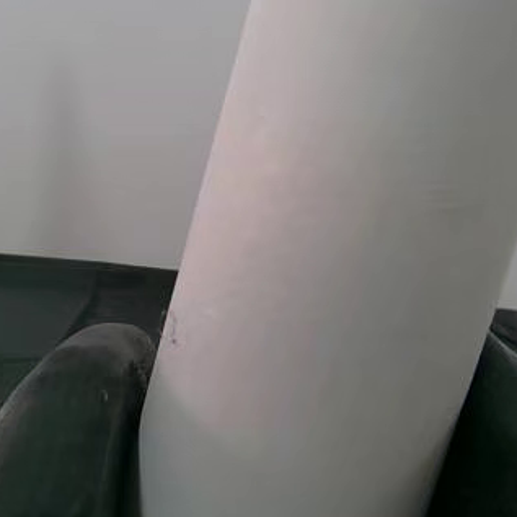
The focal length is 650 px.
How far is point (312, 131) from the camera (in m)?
0.062
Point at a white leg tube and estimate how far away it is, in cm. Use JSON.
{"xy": [413, 36], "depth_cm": 6.0}
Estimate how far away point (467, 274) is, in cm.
6.4
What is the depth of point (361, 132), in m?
0.061
